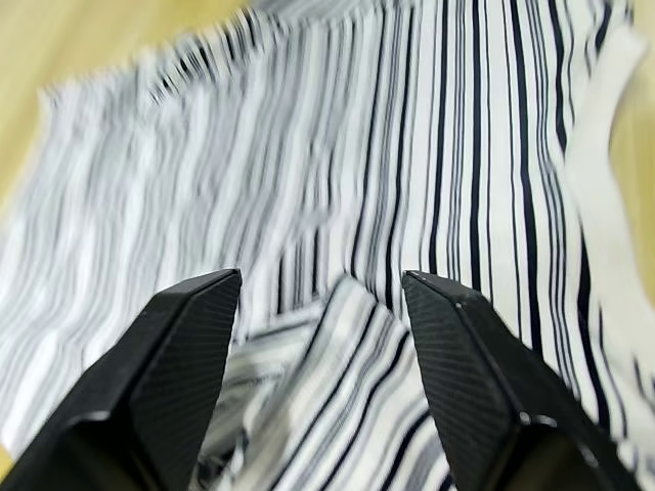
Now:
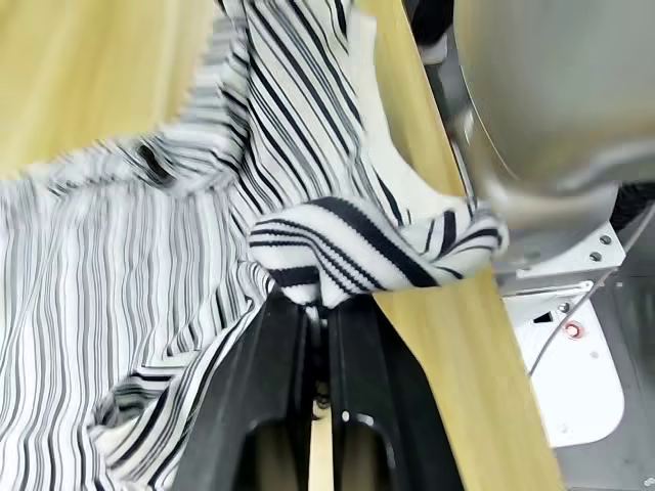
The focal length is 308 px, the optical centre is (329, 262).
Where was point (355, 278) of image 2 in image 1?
moved
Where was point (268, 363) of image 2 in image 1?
on the gripper
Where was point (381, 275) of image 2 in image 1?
moved
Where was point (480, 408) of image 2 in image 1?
out of view
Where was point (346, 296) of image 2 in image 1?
moved
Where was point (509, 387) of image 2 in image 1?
out of view
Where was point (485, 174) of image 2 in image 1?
out of view
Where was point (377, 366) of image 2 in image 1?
on the gripper
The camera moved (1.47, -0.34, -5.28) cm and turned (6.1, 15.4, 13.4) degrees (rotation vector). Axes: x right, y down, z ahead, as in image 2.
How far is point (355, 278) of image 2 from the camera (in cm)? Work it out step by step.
Same point in image 1: it moved, so can't triangulate
Depth ≈ 6.8 cm
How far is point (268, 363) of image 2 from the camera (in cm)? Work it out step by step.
Same point in image 1: it moves with the camera, so can't triangulate
Depth ≈ 5.9 cm
